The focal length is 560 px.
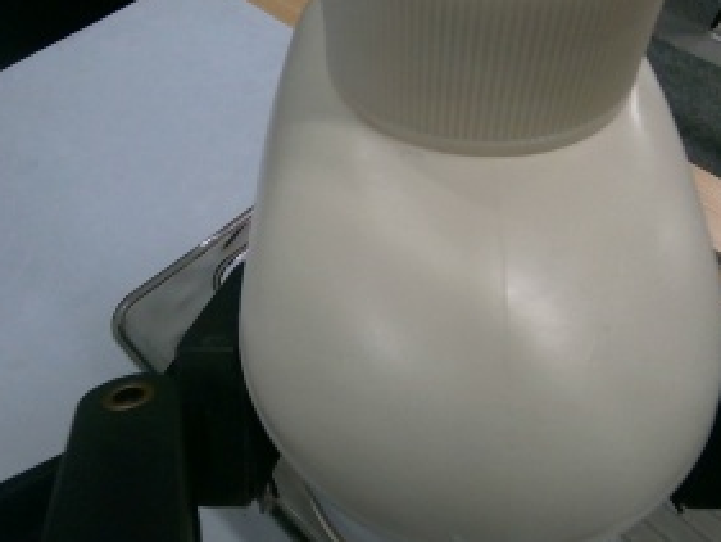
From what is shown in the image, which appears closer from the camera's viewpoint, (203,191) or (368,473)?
(368,473)

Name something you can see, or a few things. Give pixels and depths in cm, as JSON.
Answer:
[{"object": "cream pump bottle", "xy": [483, 322], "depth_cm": 6.0}]

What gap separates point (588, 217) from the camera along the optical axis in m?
0.064

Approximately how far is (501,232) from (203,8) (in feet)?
1.281

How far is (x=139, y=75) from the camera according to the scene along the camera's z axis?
1.163 feet

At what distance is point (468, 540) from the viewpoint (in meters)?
0.061

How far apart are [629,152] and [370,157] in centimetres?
3.3

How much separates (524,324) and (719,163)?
4.303 feet

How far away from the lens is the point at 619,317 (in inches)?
2.39

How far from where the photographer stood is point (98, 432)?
6.5 cm

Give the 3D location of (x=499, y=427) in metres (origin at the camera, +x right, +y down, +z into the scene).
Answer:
(0.015, 0.016, 0.058)

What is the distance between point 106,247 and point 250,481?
0.784 ft

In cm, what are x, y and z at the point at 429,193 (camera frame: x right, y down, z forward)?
(0.8, -0.9, 6.5)

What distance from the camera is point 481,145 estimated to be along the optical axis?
2.60 inches

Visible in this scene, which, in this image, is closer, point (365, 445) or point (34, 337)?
point (365, 445)

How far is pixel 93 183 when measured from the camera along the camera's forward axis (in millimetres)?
310

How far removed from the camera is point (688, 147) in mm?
1146
